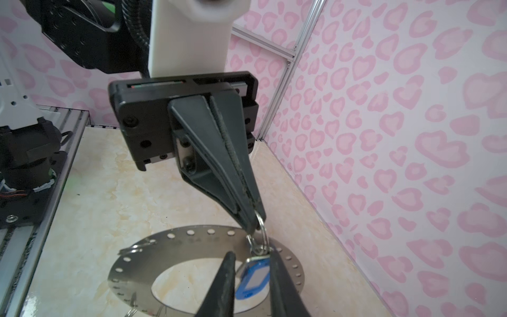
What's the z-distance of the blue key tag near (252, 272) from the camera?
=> The blue key tag near (252, 272) sits about 91 millimetres away.
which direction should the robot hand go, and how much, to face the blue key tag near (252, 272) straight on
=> Correction is 1 millimetre right and 2 millimetres down.
